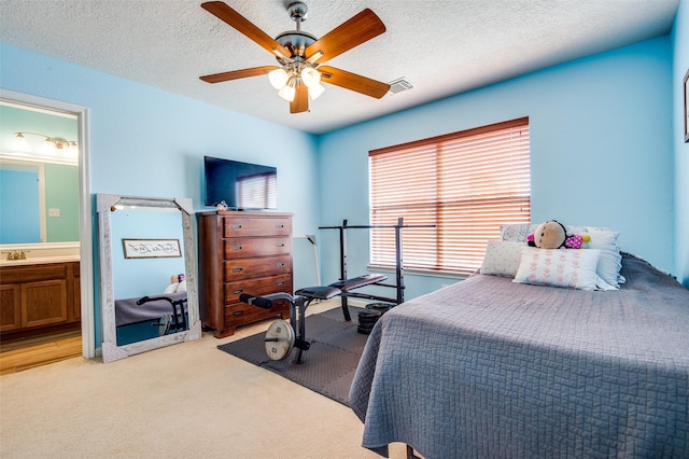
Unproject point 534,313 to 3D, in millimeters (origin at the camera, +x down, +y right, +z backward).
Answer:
(362, 824, -1381)

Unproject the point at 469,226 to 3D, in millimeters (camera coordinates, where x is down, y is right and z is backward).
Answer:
(-29, 1337, -3395)

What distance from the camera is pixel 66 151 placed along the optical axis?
380 centimetres

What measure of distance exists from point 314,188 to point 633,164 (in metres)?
3.50

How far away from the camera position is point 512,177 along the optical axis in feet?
10.2

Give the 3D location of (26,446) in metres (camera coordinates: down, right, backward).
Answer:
(1.09, -1.59, -1.59)

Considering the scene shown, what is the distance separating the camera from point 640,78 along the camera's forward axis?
2447mm

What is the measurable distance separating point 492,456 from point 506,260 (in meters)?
1.64

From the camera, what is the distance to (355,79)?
202cm

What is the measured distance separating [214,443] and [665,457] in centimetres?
173

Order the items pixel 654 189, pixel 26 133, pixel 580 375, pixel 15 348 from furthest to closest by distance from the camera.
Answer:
1. pixel 26 133
2. pixel 15 348
3. pixel 654 189
4. pixel 580 375

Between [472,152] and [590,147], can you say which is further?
[472,152]

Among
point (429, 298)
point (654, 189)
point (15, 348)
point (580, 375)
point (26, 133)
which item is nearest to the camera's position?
point (580, 375)

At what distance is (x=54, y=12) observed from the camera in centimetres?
201

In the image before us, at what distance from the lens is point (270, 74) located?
1.89 metres

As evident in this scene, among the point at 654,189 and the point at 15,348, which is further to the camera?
the point at 15,348

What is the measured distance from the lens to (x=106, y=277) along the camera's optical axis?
2.69m

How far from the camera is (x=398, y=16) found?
209cm

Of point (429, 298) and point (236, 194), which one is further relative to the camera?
point (236, 194)

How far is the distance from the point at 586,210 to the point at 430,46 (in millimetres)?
1875

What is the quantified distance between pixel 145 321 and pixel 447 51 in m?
3.48

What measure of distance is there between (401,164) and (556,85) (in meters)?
1.69

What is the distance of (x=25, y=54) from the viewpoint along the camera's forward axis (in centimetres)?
242
